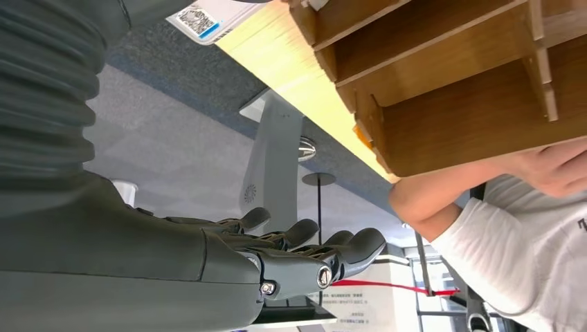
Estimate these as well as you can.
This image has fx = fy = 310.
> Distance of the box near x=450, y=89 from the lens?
21 centimetres
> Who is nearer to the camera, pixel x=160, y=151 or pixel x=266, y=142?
pixel x=266, y=142
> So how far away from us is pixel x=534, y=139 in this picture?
17 centimetres
